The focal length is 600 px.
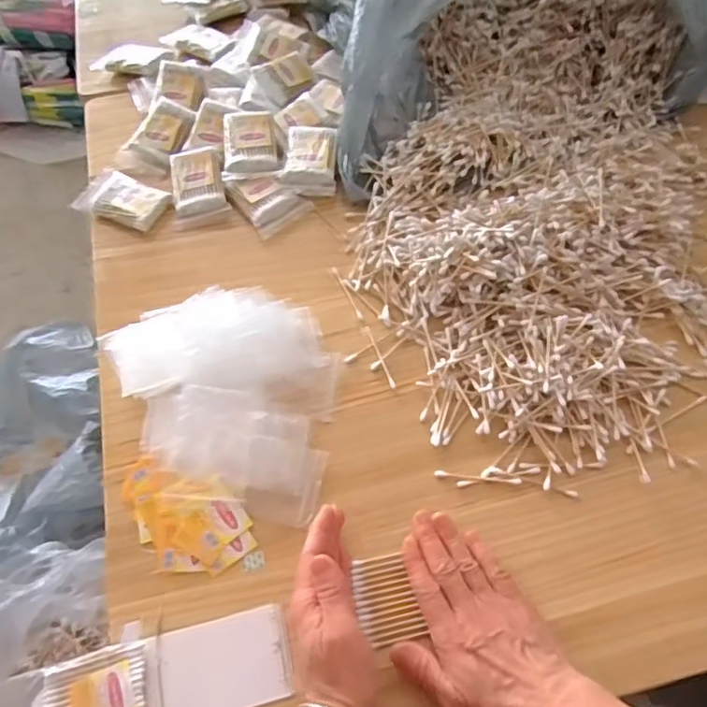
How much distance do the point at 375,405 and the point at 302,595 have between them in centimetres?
18.4

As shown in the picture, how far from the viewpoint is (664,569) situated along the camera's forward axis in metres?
0.46

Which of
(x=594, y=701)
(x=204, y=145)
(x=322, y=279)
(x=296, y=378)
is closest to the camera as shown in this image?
(x=594, y=701)

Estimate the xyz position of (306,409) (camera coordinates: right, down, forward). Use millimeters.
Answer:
(-41, 49, 527)

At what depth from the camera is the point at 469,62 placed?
0.71m

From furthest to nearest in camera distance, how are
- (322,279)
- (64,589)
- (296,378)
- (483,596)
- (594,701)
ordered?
(64,589)
(322,279)
(296,378)
(483,596)
(594,701)

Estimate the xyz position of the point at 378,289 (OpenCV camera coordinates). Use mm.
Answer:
(24, -62, 589)

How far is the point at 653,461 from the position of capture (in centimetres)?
49.2

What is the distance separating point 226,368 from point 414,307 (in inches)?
7.14

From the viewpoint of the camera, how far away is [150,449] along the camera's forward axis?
500 millimetres

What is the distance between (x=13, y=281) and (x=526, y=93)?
1.12 m

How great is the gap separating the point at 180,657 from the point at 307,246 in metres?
0.39

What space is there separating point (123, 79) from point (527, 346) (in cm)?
60.2

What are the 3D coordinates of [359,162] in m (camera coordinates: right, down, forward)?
(0.006, -0.204, 0.645)

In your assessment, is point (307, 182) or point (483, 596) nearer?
point (483, 596)

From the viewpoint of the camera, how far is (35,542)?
32.10 inches

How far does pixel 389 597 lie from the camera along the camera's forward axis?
448 millimetres

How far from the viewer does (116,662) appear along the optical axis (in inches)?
16.98

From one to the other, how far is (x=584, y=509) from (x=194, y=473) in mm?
315

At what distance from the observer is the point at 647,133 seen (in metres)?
0.65

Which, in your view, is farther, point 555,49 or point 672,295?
point 555,49

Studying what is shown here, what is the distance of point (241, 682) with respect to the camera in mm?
447
